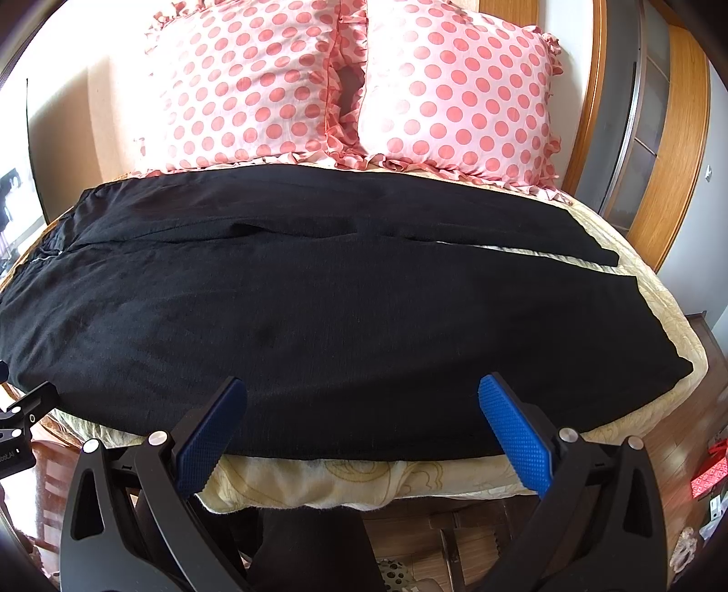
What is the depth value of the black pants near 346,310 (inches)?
7.3
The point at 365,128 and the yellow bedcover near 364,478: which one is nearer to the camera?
yellow bedcover near 364,478
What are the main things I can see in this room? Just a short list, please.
Bed, pillows, black clothing, yellow bedcover
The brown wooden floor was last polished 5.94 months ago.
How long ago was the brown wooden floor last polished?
It was last polished 5.94 months ago.
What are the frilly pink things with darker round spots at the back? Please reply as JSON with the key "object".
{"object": "pillows"}
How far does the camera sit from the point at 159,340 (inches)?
5.9
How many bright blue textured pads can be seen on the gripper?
There are two blue textured pads.
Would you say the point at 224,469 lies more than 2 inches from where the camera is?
yes
